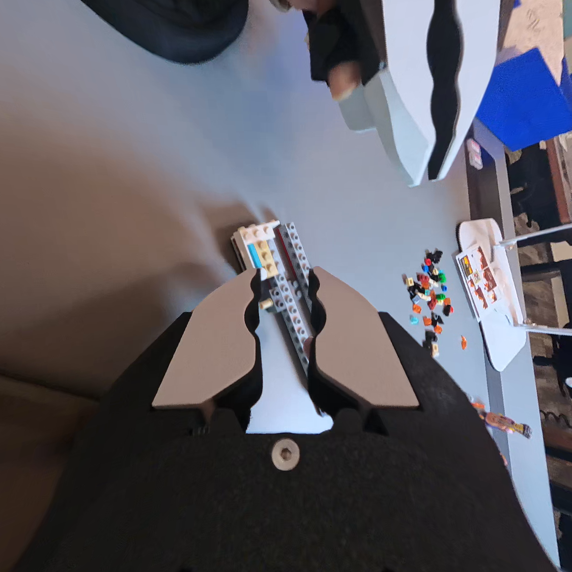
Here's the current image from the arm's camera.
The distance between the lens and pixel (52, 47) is 5.0 inches.
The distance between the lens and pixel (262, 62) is 8.0 inches.
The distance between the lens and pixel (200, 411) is 2.4 inches.
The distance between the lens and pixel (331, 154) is 9.1 inches.
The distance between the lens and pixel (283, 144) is 8.0 inches.
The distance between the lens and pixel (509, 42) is 15.5 inches.
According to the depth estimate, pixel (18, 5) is 4.8 inches from the camera.
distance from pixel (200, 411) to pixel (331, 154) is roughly 9.5 inches
